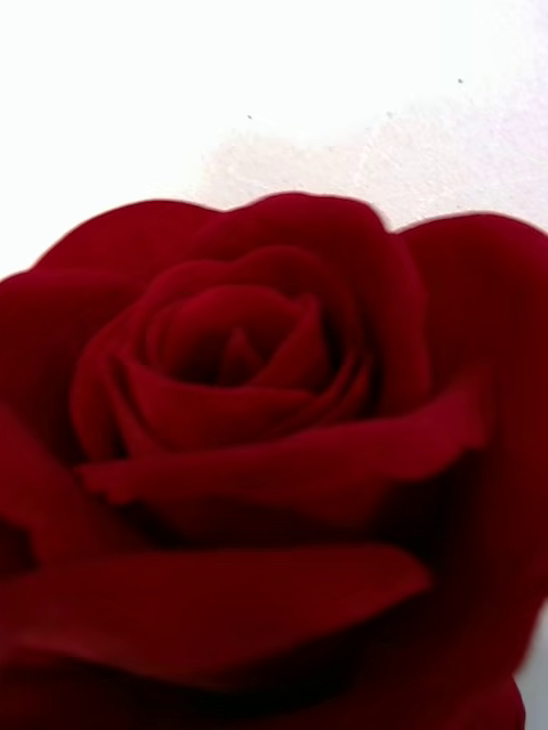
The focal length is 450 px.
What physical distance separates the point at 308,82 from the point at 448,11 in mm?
24

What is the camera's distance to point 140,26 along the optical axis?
7.6cm

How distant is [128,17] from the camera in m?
0.076

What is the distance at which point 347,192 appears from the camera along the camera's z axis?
0.266 feet

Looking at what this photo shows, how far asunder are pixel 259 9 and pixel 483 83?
3.9 cm

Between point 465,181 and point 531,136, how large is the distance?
1.2cm

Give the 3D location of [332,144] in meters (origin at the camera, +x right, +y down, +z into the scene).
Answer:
(0.011, -0.039, 0.079)

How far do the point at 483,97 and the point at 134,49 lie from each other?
61 millimetres

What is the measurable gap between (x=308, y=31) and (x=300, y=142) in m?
0.017

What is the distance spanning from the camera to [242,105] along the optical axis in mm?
78

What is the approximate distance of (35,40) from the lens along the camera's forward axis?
7.8 cm

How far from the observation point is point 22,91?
8.1 cm

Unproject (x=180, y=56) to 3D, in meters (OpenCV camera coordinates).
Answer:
(-0.016, -0.054, 0.077)

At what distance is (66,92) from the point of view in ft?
0.264

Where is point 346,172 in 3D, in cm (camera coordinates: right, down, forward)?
(1.3, -3.5, 8.0)

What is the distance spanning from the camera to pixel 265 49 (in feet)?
0.248

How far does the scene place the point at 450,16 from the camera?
0.072 meters
